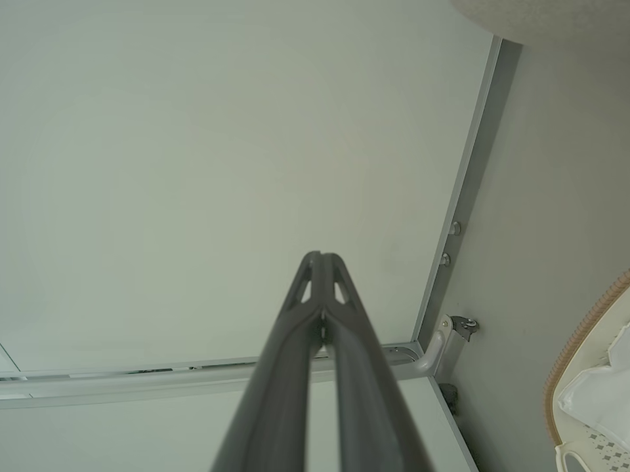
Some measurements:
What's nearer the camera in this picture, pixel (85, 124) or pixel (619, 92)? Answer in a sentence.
Of pixel (85, 124) and pixel (619, 92), the lower depth value goes to pixel (619, 92).
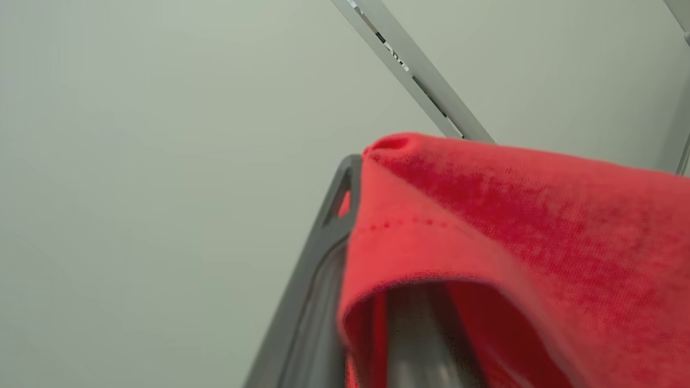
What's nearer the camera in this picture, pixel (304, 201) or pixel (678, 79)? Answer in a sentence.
Of pixel (304, 201) and pixel (678, 79), the lower depth value goes to pixel (304, 201).
